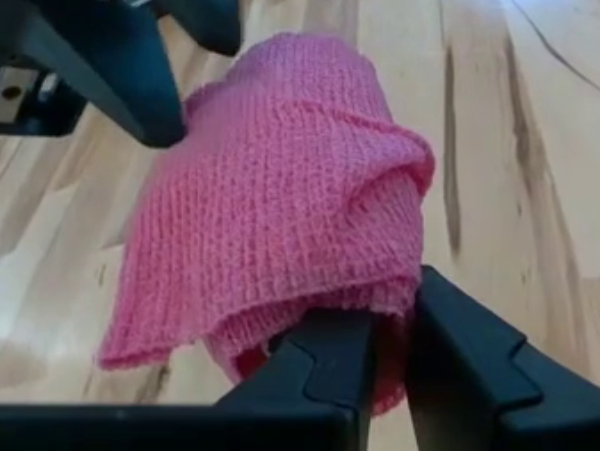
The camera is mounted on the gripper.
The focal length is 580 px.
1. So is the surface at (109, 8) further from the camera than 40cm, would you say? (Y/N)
N
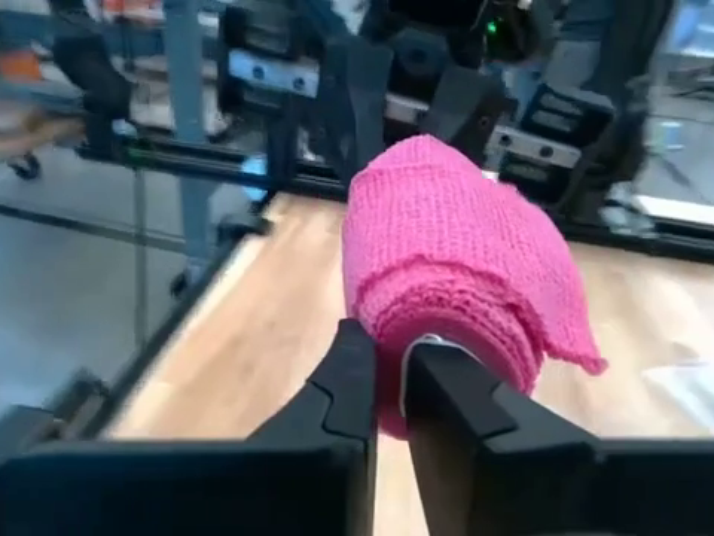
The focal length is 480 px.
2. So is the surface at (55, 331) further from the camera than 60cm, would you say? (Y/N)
Y
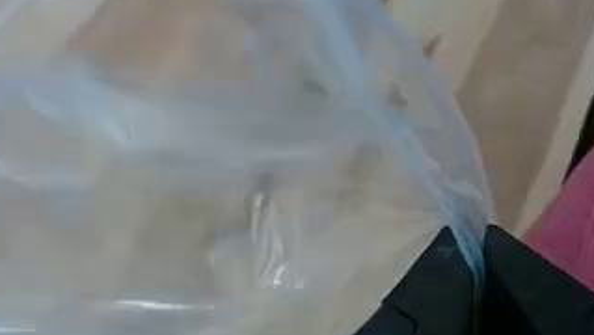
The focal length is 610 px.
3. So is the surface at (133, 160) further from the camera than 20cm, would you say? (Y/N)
Y
